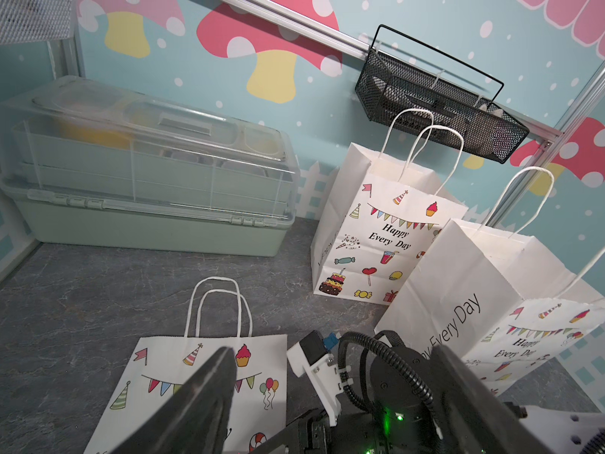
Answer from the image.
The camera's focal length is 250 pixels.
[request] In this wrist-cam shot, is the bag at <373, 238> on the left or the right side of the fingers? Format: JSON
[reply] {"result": "right"}
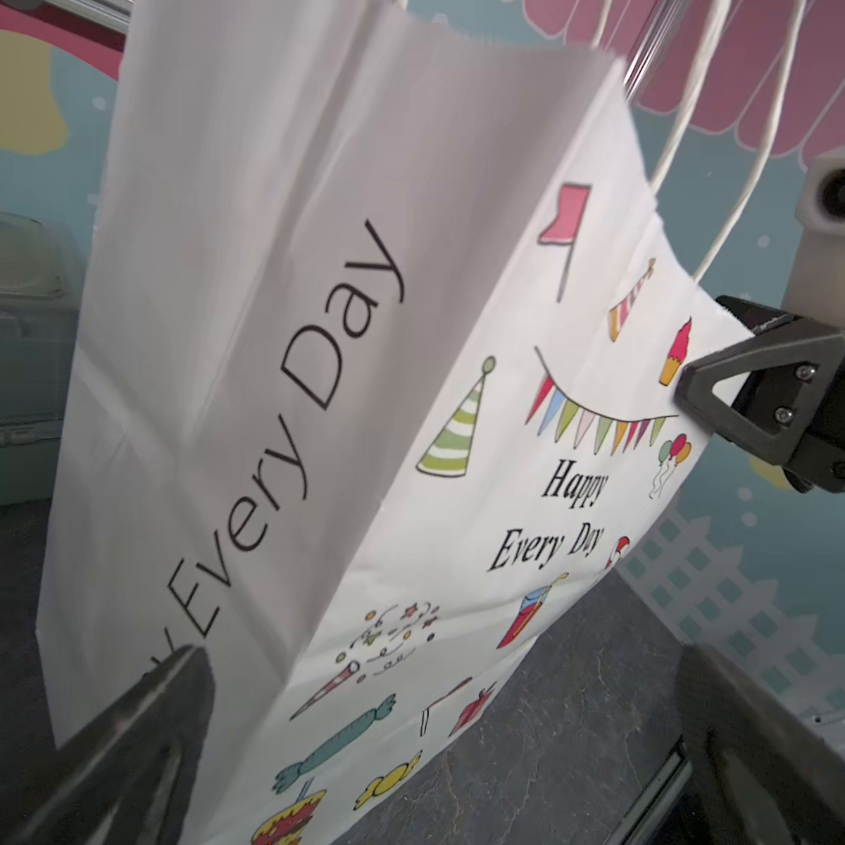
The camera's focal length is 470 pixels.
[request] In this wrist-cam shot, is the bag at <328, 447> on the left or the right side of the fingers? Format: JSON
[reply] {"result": "left"}
